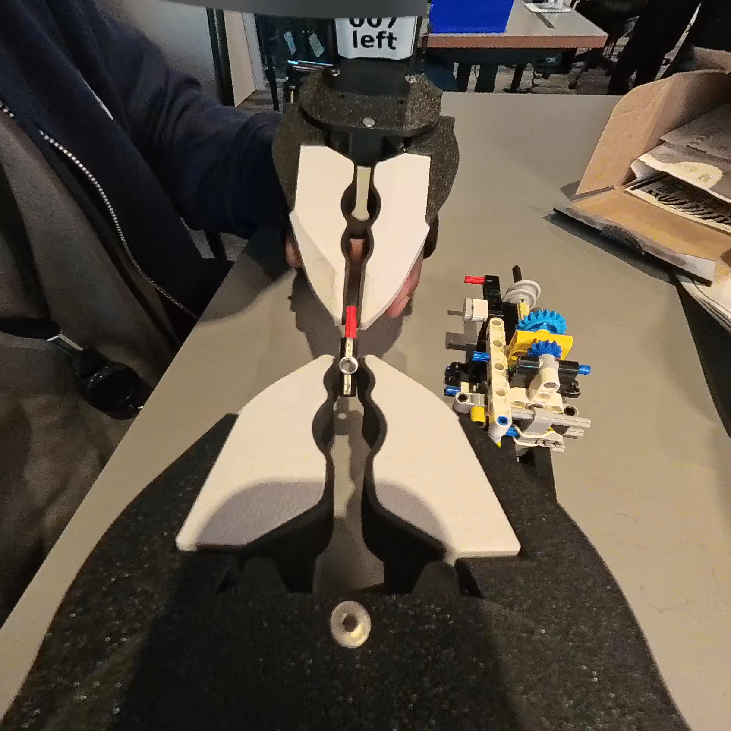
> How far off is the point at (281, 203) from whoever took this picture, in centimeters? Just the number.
31
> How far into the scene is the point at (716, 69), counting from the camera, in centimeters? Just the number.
32
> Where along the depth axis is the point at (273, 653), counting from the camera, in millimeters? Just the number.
44
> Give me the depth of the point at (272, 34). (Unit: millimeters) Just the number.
3207
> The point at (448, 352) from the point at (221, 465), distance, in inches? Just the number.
7
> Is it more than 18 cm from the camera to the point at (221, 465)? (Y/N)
N
